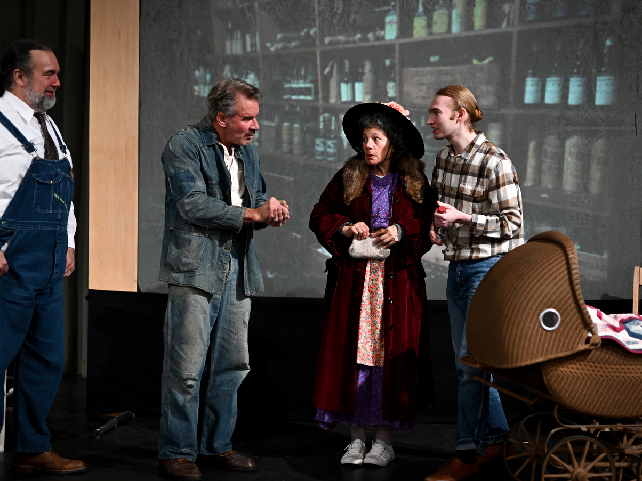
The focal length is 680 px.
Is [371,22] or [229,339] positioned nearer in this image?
[229,339]

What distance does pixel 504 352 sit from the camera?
239 cm

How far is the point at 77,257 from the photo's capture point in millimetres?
4993

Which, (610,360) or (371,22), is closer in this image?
(610,360)

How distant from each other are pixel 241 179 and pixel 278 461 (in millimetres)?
1361

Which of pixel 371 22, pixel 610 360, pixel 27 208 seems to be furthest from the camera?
pixel 371 22

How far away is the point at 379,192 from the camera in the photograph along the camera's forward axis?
3.13 m

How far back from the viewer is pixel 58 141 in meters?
3.03

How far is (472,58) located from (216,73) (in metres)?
1.66

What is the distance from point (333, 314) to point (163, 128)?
6.45 ft

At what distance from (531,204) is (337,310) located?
189cm

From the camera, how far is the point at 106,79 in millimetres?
4347

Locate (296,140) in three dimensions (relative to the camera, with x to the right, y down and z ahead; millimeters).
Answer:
(-160, -646, 4381)

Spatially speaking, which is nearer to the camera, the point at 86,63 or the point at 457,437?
the point at 457,437

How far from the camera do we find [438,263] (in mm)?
4408

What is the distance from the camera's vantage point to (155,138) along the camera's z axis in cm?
438

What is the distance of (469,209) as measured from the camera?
298cm

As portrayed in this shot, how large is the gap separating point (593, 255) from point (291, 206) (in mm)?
2002

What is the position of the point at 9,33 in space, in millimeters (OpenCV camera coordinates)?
(-2196, -1460, 4847)

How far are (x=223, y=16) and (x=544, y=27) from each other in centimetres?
208

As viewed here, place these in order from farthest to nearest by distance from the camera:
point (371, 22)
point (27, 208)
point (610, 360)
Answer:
point (371, 22), point (27, 208), point (610, 360)

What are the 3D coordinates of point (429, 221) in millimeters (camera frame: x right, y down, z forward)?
(505, -89, 3123)

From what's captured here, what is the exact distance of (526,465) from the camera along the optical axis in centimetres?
292
